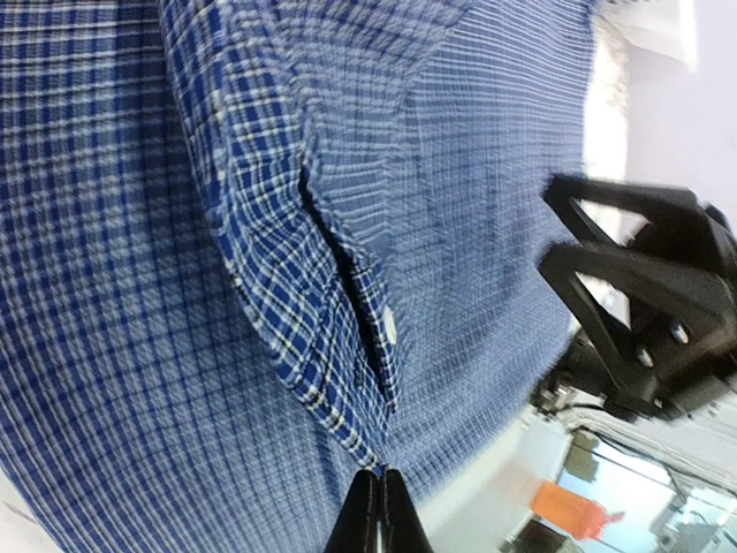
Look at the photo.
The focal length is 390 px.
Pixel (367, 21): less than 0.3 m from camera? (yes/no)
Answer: yes
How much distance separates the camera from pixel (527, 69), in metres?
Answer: 0.235 m
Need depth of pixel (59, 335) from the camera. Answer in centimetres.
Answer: 8.8 cm
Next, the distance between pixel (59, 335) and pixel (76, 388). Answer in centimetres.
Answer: 1.9 cm
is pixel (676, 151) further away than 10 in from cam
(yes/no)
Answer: yes
